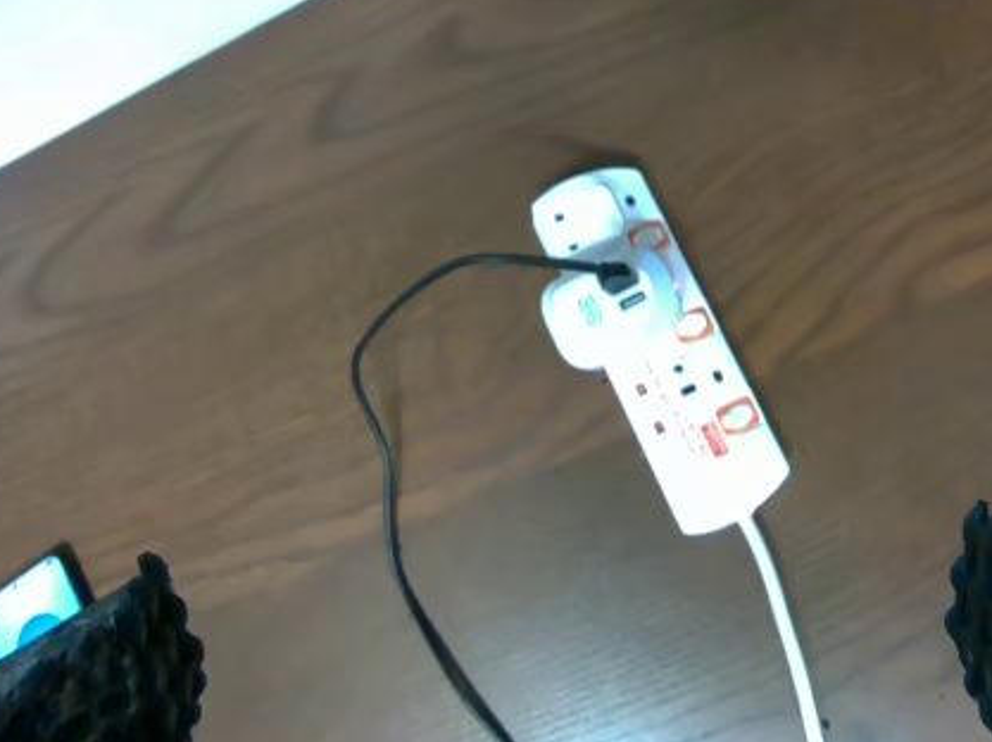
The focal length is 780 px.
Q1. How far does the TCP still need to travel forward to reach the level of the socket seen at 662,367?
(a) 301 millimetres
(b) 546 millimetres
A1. a

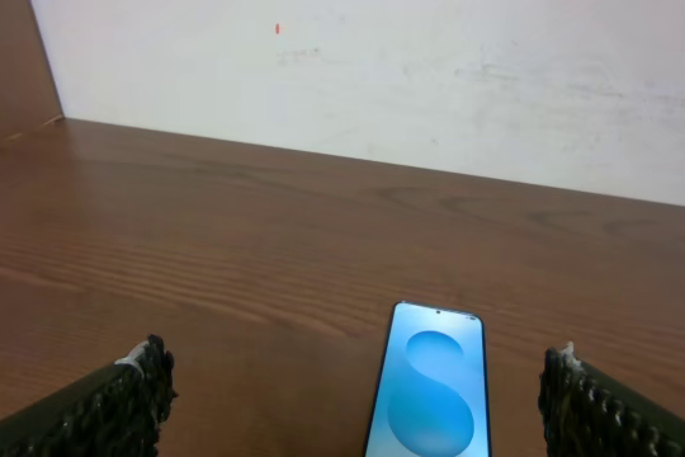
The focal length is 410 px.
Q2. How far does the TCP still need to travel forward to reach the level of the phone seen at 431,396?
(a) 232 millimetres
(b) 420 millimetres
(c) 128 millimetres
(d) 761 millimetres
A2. c

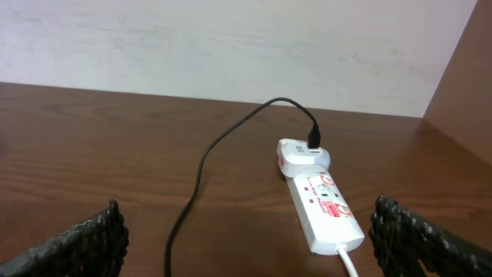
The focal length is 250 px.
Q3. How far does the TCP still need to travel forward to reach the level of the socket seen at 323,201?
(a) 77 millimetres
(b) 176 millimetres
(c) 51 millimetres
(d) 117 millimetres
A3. b

